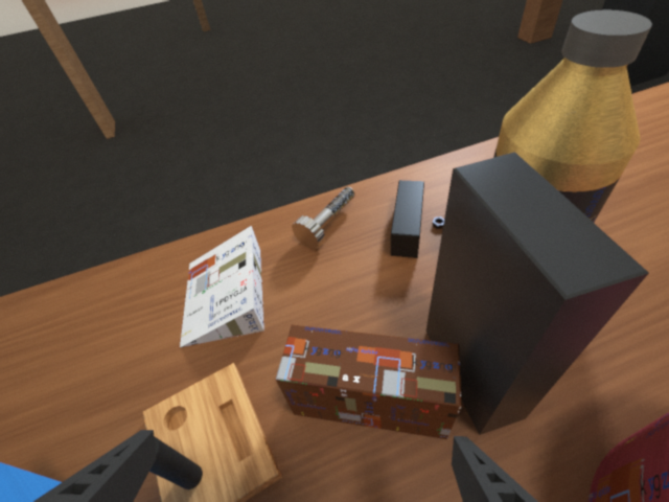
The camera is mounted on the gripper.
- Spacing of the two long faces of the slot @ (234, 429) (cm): 0.8 cm
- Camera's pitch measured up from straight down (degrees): 42°
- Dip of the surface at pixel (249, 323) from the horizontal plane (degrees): 90°
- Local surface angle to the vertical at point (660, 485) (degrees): 0°
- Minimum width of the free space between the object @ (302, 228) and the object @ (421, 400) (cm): 9.7 cm
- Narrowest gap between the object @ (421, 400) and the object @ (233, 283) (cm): 4.2 cm
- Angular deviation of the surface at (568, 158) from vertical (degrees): 29°
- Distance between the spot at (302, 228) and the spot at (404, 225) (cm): 8.0 cm
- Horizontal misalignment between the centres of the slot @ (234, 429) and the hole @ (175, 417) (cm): 3.9 cm
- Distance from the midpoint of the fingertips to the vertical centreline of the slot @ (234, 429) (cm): 6.9 cm
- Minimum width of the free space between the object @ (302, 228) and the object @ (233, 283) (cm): 3.1 cm
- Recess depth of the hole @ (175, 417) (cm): 0.8 cm
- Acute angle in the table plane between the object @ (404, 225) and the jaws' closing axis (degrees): 79°
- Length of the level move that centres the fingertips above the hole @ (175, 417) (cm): 10.6 cm
